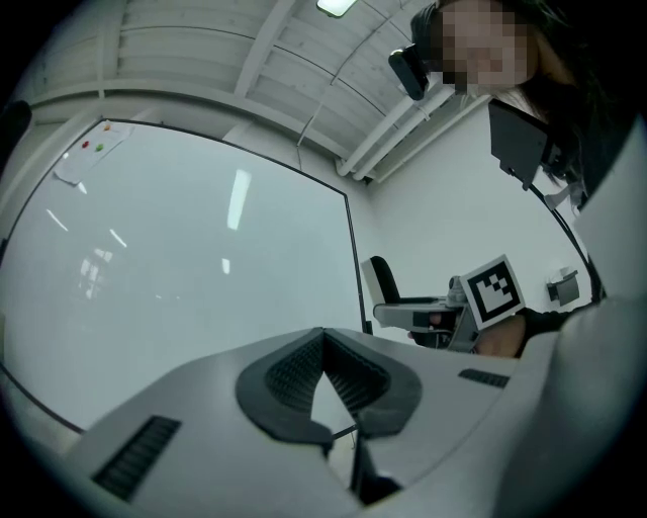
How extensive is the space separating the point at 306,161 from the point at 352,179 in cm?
62.2

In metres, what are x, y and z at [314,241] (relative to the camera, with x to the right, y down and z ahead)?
(-0.023, -0.052, 0.483)

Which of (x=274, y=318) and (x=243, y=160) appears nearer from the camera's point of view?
(x=274, y=318)

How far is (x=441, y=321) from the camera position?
15.5 cm

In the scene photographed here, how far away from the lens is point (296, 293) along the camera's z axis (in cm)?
37.9

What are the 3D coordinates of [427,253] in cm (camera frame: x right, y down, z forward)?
(84.3, -3.3, 108.4)

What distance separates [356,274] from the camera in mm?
531

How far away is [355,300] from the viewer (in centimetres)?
48.0

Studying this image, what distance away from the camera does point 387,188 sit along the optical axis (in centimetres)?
153.6

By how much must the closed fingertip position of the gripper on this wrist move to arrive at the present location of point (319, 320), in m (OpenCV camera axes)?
(-0.014, 0.112, 0.276)

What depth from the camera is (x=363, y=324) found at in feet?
1.503

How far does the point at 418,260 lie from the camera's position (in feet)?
3.730

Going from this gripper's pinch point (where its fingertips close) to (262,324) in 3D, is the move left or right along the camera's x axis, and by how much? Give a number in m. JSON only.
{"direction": "left", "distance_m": 0.138}

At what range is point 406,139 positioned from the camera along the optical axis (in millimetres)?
1376

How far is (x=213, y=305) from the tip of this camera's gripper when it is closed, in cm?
27.8

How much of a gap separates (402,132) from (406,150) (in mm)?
431

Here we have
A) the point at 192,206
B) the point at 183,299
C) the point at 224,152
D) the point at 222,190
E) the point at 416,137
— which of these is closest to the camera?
the point at 183,299

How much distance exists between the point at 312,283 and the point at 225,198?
13.26 inches

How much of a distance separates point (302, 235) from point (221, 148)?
1.406ft

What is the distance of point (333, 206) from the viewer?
2.011ft

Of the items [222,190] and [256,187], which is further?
[256,187]

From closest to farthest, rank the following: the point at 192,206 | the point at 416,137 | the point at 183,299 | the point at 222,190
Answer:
the point at 183,299 < the point at 192,206 < the point at 222,190 < the point at 416,137

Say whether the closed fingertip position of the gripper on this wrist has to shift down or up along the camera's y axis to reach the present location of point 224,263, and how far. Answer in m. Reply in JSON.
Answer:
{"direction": "up", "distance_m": 0.040}

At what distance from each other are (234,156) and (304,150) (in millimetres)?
1174

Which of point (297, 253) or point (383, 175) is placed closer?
point (297, 253)

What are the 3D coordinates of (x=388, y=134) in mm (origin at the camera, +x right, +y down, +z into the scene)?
(746, -1387, 1353)

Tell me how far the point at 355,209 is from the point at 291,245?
3.682 ft
